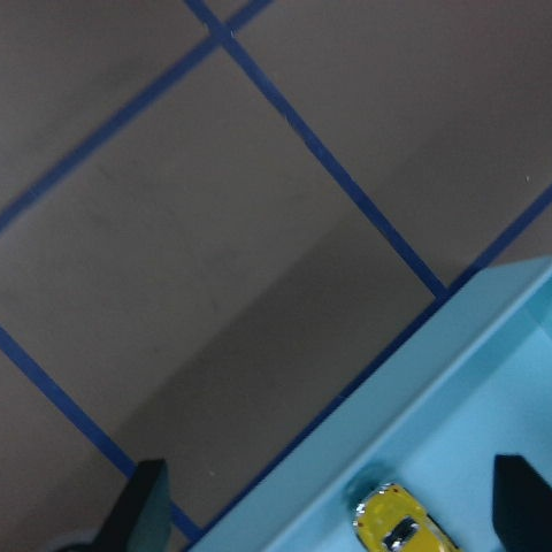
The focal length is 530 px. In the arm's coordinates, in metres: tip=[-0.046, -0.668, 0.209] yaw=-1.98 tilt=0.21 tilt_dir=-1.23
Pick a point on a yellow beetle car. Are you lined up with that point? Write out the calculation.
Yellow beetle car: at (391, 520)
Going straight down, the gripper lands at: (261, 375)
Error right in the picture ≈ 0.084 m
Error up in the picture ≈ -0.096 m
Picture right, in the arm's axes = (cos(yaw), sin(yaw)) = (cos(-1.98), sin(-1.98)) = (-0.398, -0.917)
Picture up, in the arm's axes = (-sin(yaw), cos(yaw)) = (0.917, -0.398)
Move = error right × picture right + error up × picture up = 0.084 × (-0.398, -0.917) + (-0.096) × (0.917, -0.398) = (-0.121, -0.039) m
Target = tip + move = (-0.046, -0.668) + (-0.121, -0.039) = (-0.167, -0.707) m
Length of the move = √((-0.121)² + (-0.039)²) = 0.127 m
Lined up (within 0.02 m)? 0.127 ≥ 0.02, so no
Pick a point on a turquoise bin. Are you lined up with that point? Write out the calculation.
Turquoise bin: at (531, 367)
Going straight down, the gripper lands at: (261, 375)
Error right in the picture ≈ 0.198 m
Error up in the picture ≈ -0.001 m
Picture right, in the arm's axes = (cos(yaw), sin(yaw)) = (cos(-1.98), sin(-1.98)) = (-0.398, -0.917)
Picture up, in the arm's axes = (-sin(yaw), cos(yaw)) = (0.917, -0.398)
Move = error right × picture right + error up × picture up = 0.198 × (-0.398, -0.917) + (-0.001) × (0.917, -0.398) = (-0.080, -0.181) m
Target = tip + move = (-0.046, -0.668) + (-0.080, -0.181) = (-0.126, -0.849) m
Length of the move = √((-0.080)² + (-0.181)²) = 0.198 m
Lined up (within 0.02 m)? 0.198 ≥ 0.02, so no
